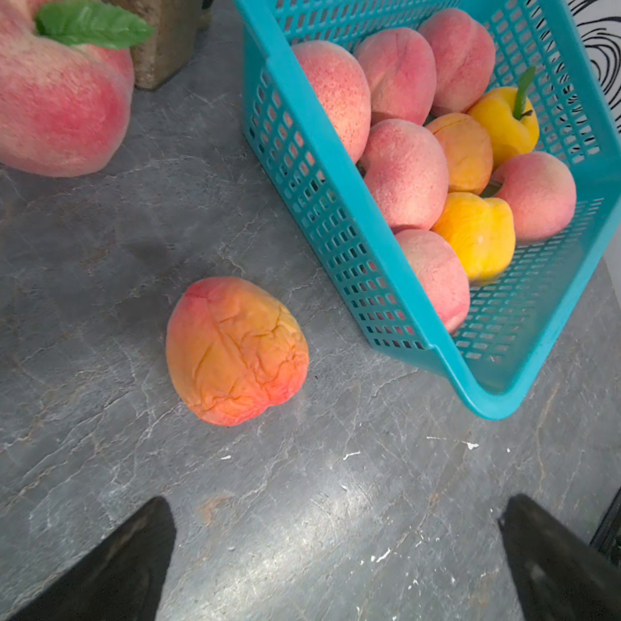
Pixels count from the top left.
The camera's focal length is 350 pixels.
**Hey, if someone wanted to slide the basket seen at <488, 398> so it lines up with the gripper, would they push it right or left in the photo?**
Left

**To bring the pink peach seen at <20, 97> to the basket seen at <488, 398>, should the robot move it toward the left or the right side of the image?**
Right

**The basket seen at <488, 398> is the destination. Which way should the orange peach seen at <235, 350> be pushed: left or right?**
Right

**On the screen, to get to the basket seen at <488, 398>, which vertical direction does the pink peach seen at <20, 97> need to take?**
Down

